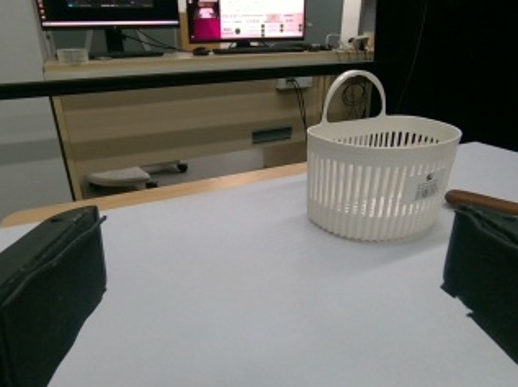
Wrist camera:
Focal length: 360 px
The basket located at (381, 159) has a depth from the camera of 31.6cm.
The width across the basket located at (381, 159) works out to 15.1cm.
